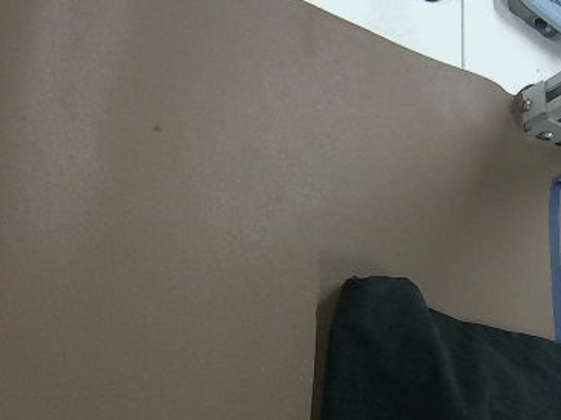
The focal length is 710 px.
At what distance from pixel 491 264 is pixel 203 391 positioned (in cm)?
20.8

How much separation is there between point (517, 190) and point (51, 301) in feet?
1.003

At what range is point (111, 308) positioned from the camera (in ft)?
1.063

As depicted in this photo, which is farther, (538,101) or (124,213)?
(538,101)

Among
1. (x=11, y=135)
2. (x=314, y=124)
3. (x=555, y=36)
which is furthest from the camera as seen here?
(x=555, y=36)

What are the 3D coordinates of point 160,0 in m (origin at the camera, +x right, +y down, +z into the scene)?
(-0.063, -0.110, 0.390)

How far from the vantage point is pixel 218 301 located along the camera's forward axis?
0.348 metres

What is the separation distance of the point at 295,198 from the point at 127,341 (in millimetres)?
119

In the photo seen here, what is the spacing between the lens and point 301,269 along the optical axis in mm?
377

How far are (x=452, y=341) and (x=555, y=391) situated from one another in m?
0.081

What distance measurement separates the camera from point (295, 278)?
14.69 inches

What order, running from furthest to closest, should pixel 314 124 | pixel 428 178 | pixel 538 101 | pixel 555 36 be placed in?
pixel 555 36 → pixel 538 101 → pixel 428 178 → pixel 314 124

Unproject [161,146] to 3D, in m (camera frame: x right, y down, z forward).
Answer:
(-0.058, -0.031, 0.362)

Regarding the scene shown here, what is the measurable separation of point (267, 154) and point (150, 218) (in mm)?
77

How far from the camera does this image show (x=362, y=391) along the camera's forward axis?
1.178 ft

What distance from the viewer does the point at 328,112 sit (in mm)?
419

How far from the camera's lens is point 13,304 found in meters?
0.307

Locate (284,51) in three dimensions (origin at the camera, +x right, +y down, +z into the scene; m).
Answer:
(0.003, -0.092, 0.418)

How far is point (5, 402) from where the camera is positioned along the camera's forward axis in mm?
293

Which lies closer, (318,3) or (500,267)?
(500,267)

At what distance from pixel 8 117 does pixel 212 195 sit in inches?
3.85

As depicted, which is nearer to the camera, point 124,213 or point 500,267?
point 124,213

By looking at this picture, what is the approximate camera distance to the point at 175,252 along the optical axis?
347 millimetres
